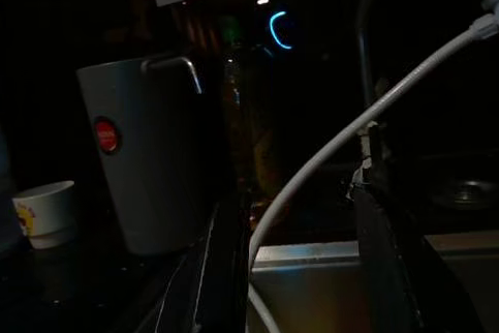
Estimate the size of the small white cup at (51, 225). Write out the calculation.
Actual span ≈ 10.0 cm
Edge pixels: (42, 186), (57, 247)
Span in pixels = √((57 − 42)² + (247 − 186)²) = 63 px
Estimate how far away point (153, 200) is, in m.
0.512
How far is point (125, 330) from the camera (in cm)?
41.6
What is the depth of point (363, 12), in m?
0.479
